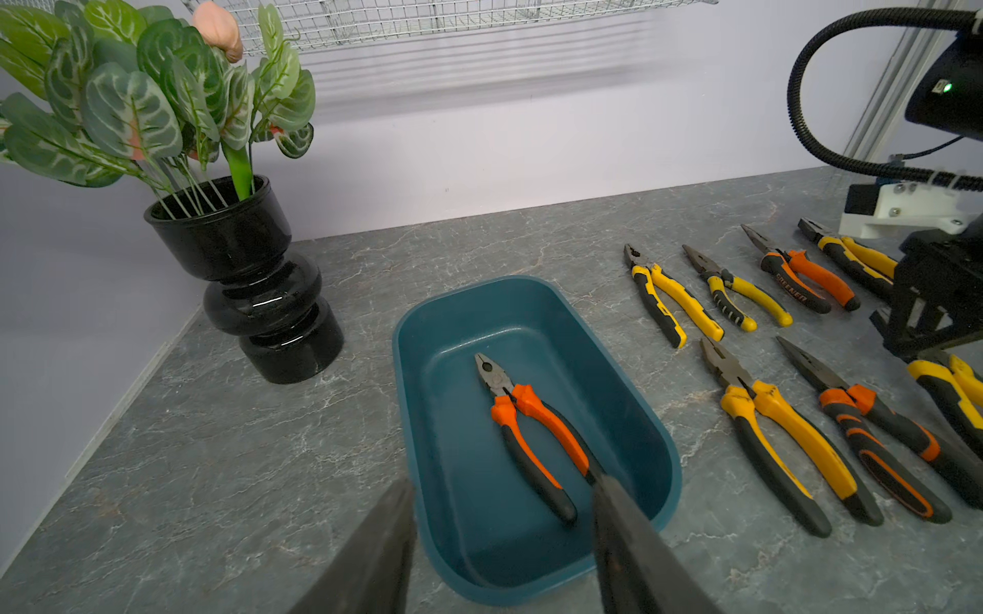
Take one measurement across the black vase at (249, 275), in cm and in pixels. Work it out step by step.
True span ≈ 17.4 cm
Opposite edges: (214, 212), (306, 378)
Apparent span = √((306 − 214)² + (378 − 212)²) = 190 px
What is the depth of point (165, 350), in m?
0.43
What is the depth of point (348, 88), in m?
0.52
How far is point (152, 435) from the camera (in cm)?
34.1
